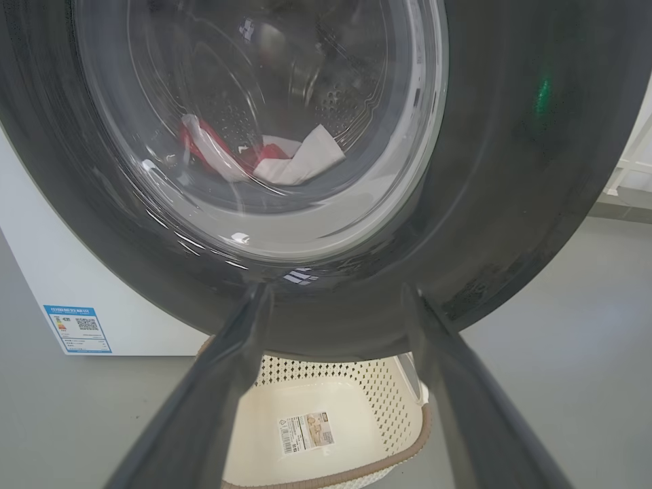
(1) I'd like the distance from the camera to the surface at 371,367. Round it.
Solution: 54cm or so.
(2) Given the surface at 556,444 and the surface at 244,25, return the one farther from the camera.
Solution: That's the surface at 556,444.
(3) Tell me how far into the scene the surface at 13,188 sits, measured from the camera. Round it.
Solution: About 36cm from the camera.
